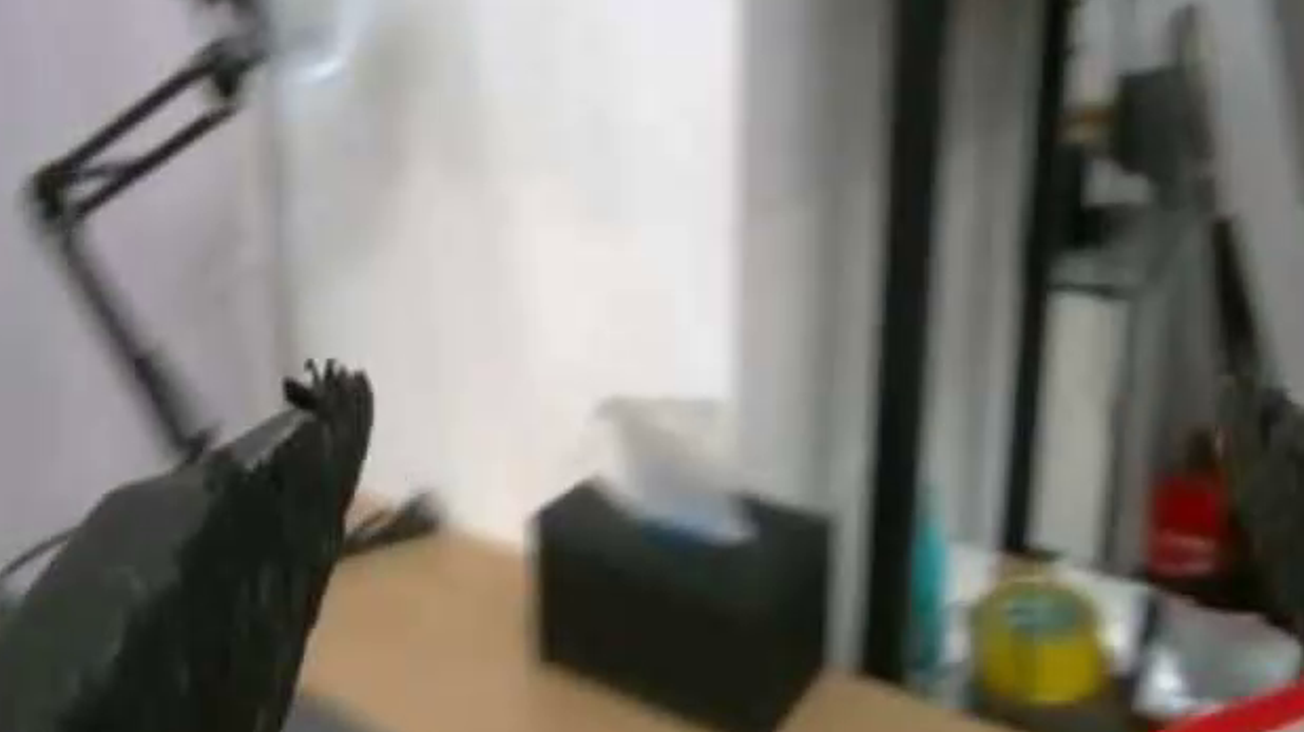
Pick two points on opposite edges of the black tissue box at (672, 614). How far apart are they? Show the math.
Physical span ≈ 21.8 cm
Endpoints: (537, 602), (825, 629)
Apparent span = √((825 − 537)² + (629 − 602)²) = 289 px
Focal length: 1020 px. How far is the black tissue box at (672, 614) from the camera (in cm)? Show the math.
Depth = focal length × physical span / apparent span = 1020 × 21.8 / 289 = 76.9 cm
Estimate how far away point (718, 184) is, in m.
0.786
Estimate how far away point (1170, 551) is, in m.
2.715
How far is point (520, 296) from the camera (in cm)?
90.0
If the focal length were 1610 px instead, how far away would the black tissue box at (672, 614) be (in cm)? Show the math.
Depth = focal length × physical span / apparent span = 1610 × 21.8 / 289 = 121.4 cm
